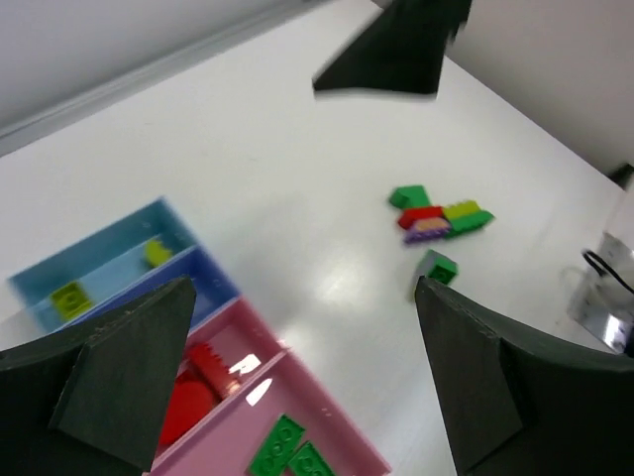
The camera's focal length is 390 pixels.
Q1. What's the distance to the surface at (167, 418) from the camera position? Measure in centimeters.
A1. It's 34.9 cm away.

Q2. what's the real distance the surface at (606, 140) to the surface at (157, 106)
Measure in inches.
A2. Roughly 32.6 in.

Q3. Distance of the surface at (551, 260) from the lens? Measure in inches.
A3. Maybe 24.2 in.

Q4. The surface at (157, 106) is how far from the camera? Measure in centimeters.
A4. The surface at (157, 106) sits about 58.5 cm away.

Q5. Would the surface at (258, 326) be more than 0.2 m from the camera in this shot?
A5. Yes

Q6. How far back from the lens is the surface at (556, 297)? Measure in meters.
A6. I'd say 0.582 m.

